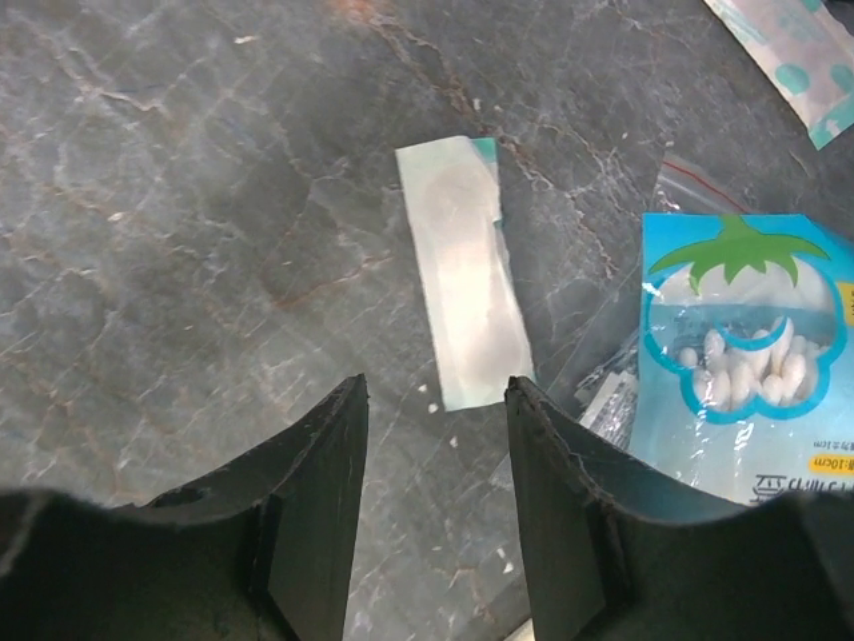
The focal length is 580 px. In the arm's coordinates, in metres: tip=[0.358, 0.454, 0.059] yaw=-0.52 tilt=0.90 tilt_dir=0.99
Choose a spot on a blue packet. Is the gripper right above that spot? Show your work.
Blue packet: pixel (769, 299)
Spot straight below the gripper: (428, 373)
Error right in the image ≈ 0.098 m
Error up in the image ≈ 0.024 m
Image right, in the arm's axes = (cos(yaw), sin(yaw)) = (cos(-0.52), sin(-0.52)) = (0.868, -0.497)
Image up, in the arm's axes = (-sin(yaw), cos(yaw)) = (0.497, 0.868)
Move = error right × image right + error up × image up = 0.098 × (0.868, -0.497) + 0.024 × (0.497, 0.868) = (0.097, -0.028) m
New position = tip + move = (0.358, 0.454) + (0.097, -0.028) = (0.455, 0.426) m
Distance to move = √(0.097² + (-0.028)²) = 0.101 m
Lined up (within 0.02 m)? 0.101 ≥ 0.02, so no
